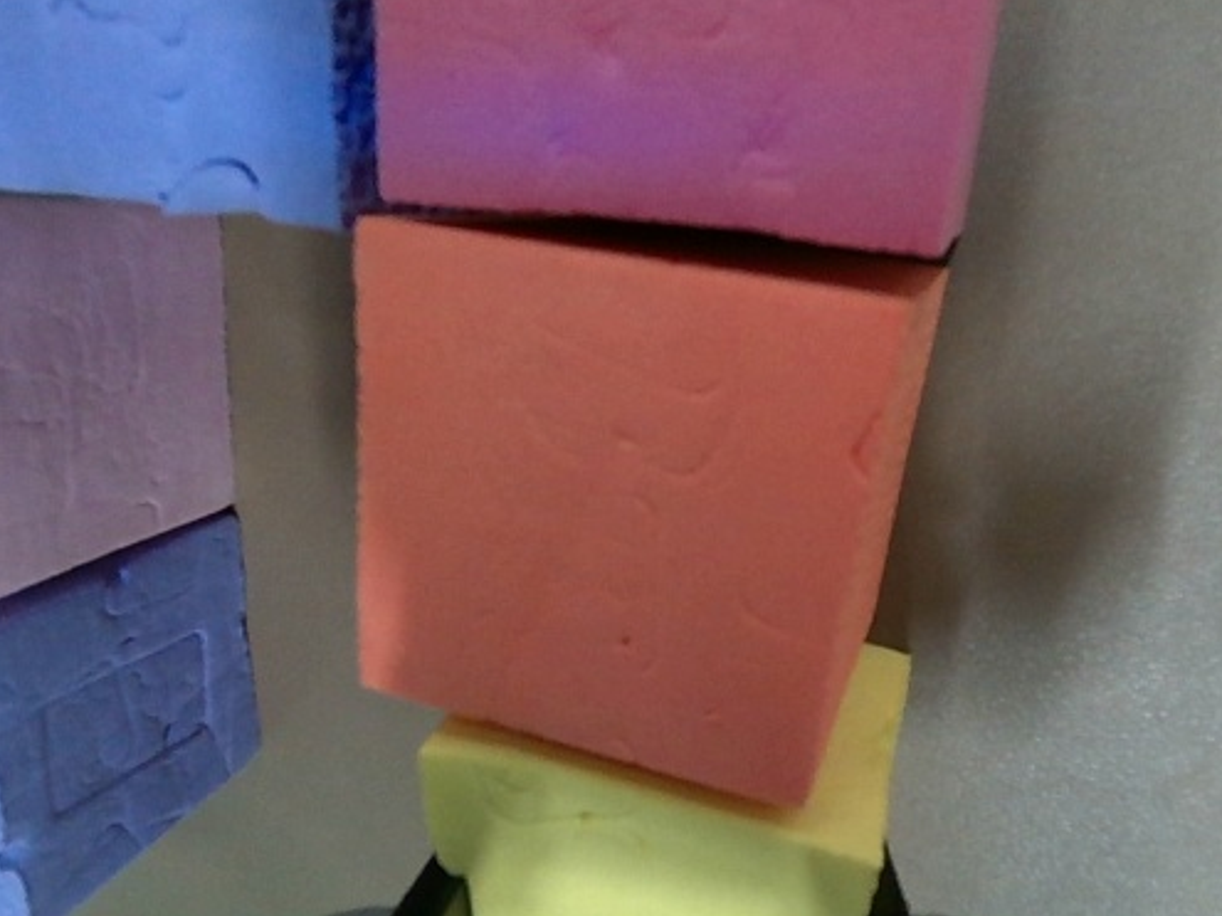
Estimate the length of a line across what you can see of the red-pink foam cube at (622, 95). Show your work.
Actual size ≈ 6.0 cm
Edge pixels: (376, 95), (983, 95)
Apparent size = 983 − 376 = 607 px
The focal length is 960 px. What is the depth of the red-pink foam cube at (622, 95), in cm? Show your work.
Depth = focal length × actual size ÷ apparent size = 960 × 6.0 ÷ 607 = 9.5 cm
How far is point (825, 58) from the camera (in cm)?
8.5
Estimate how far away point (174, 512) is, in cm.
17.7
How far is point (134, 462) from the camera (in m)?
0.165
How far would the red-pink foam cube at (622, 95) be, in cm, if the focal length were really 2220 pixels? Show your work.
Depth = focal length × actual size ÷ apparent size = 2220 × 6.0 ÷ 607 = 21.9 cm
